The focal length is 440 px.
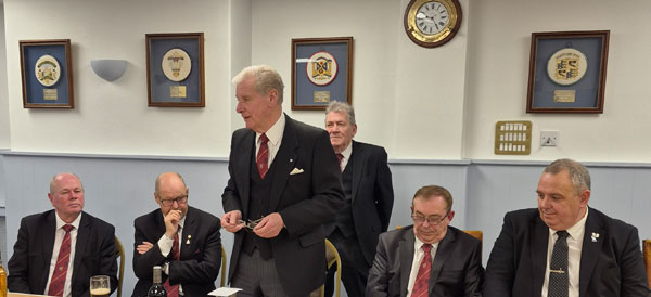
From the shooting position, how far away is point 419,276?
205cm

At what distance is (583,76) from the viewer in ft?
9.83

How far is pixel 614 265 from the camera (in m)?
1.77

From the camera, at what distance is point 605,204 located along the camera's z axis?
3.01 m

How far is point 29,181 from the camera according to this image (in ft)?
12.1

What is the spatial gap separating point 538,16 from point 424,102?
3.15ft

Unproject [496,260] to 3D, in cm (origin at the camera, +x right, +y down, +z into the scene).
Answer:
(75, 49, 193)

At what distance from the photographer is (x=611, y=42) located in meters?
2.94

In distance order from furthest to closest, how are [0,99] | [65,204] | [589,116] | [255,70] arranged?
[0,99]
[589,116]
[65,204]
[255,70]

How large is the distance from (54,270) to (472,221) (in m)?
2.64

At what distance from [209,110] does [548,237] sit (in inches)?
97.9

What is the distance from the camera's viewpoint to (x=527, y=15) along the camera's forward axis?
10.00 feet

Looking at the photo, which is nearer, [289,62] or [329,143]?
[329,143]

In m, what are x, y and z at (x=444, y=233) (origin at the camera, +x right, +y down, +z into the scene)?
(0.55, 0.40, 2.06)

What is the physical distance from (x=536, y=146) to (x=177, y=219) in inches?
94.6

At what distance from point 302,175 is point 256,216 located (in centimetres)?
25

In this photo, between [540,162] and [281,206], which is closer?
[281,206]

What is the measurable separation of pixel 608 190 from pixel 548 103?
700mm

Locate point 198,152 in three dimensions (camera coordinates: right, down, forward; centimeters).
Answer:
(-100, 3, 346)

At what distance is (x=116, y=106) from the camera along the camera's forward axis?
355 cm

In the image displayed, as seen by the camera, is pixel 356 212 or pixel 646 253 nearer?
pixel 646 253

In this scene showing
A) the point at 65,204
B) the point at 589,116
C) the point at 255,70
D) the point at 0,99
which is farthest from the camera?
the point at 0,99

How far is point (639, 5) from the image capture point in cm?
291
